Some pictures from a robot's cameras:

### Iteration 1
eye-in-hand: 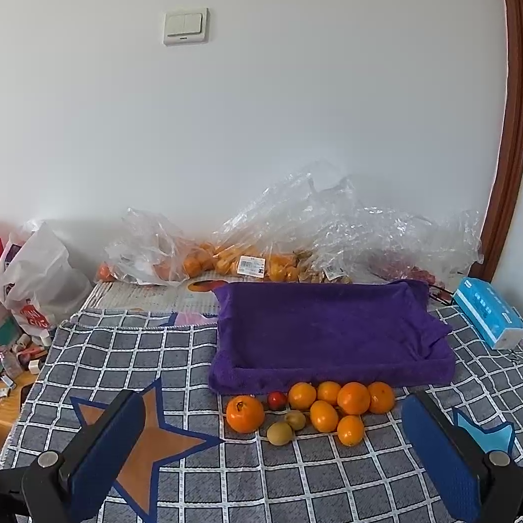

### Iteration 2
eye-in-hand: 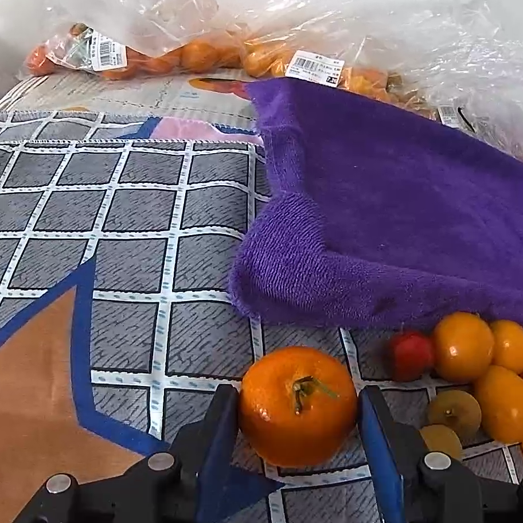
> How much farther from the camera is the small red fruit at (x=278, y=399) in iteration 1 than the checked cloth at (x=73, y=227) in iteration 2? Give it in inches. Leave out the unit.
7.8
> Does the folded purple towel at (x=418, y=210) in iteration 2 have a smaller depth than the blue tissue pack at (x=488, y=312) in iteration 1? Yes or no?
yes
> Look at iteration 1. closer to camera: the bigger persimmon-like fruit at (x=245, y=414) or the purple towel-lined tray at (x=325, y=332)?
bigger persimmon-like fruit
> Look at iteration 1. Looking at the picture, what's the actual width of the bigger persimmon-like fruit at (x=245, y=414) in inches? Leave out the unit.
1.7
